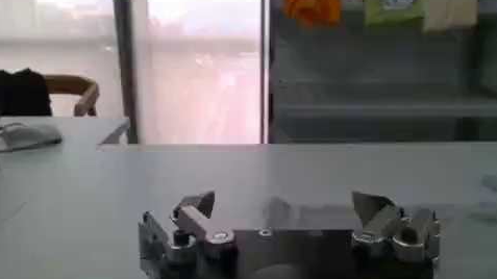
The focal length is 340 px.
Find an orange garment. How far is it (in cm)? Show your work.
Location: (312, 0)
Edges: (284, 2), (339, 0)
Span in pixels = sqrt((339 - 284)^2 + (2 - 0)^2) = 55 px
Physical span ≈ 17.5 cm
Depth = focal length * physical span / span in pixels = 340 * 17.5 / 55 = 108.2 cm
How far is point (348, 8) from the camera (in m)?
1.117
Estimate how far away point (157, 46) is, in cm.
173.9
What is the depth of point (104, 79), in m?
1.793
